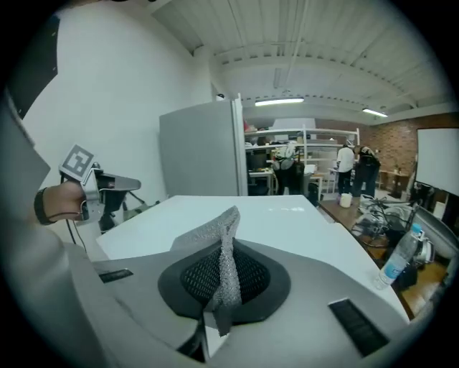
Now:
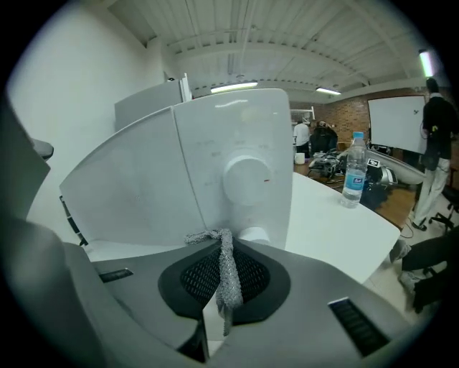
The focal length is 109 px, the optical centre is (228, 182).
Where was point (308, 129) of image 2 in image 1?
[353, 155]
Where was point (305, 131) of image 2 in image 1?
[350, 157]
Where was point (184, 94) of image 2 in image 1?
[236, 117]
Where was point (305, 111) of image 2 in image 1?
[351, 132]
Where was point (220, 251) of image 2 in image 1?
on the gripper
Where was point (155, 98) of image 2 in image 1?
[203, 115]
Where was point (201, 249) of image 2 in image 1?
on the gripper
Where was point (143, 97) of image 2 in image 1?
[190, 112]
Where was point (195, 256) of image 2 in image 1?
on the gripper
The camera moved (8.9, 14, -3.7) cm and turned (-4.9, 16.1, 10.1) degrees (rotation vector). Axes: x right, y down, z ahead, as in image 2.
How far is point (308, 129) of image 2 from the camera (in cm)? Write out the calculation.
Same point in image 1: (353, 155)
Lens distortion: too large to triangulate
Estimated depth ≈ 241.3 cm
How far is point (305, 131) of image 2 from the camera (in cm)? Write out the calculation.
Same point in image 1: (350, 157)
Lens distortion: too large to triangulate
Estimated depth ≈ 242.6 cm
